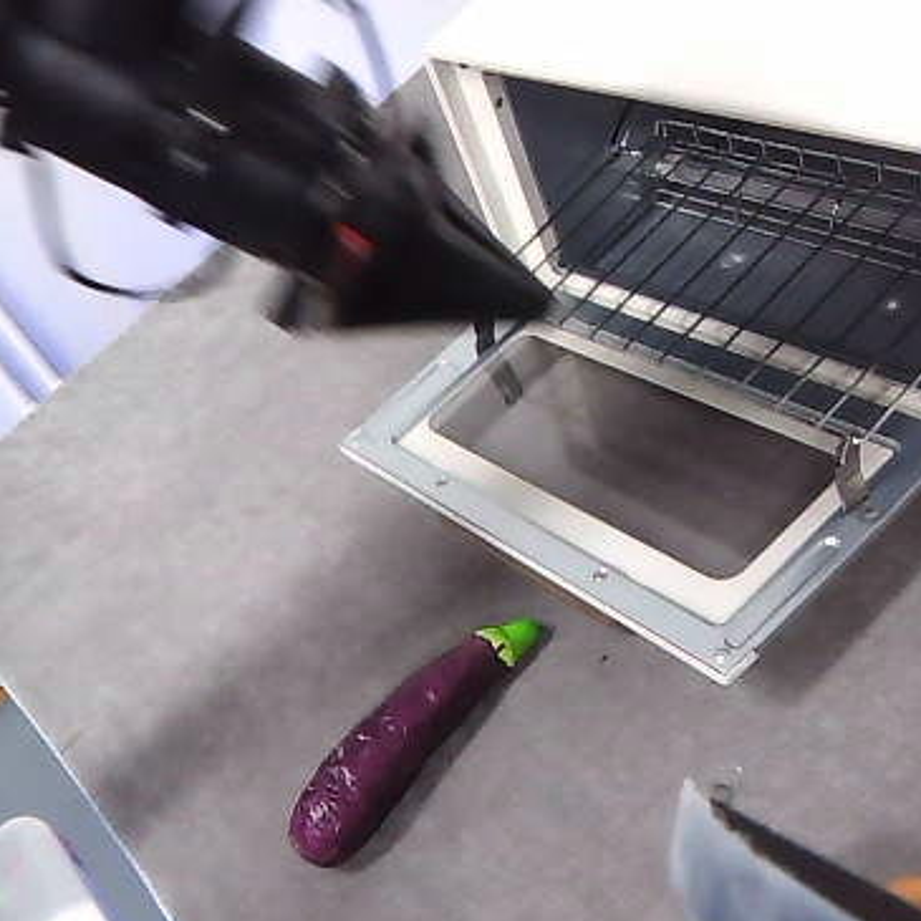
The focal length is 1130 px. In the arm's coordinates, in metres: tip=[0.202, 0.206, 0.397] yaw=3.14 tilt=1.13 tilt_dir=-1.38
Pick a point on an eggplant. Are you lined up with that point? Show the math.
Eggplant: at (402, 738)
Going straight down, the gripper lands: below the image
Offset right in the image ≈ -0.078 m
Offset up in the image ≈ 0.252 m
Image right, in the arm's axes = (cos(yaw), sin(yaw)) = (cos(3.14), sin(3.14)) = (-1.000, 0.002)
Image up, in the arm's axes = (-sin(yaw), cos(yaw)) = (-0.002, -1.000)
Move = offset right × image right + offset up × image up = -0.078 × (-1.000, 0.002) + 0.252 × (-0.002, -1.000) = (0.077, -0.252) m
Target = tip + move = (0.202, 0.206) + (0.077, -0.252) = (0.279, -0.046) m
Distance to move = √(0.077² + (-0.252)²) = 0.264 m
Lined up (within 0.02 m)? 0.264 ≥ 0.02, so no
